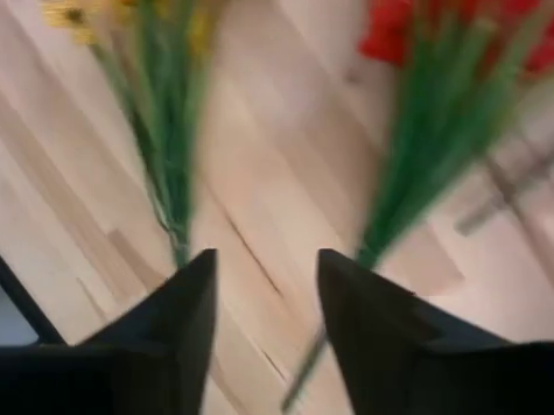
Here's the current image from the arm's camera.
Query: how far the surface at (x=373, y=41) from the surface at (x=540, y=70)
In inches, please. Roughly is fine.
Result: 3
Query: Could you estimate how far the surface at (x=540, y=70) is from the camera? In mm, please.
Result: 174
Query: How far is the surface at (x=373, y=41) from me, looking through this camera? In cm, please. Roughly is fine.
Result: 18
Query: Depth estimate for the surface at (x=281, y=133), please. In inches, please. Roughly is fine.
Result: 8
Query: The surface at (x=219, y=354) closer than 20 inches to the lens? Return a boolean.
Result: True
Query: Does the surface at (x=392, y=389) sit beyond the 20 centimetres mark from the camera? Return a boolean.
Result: False
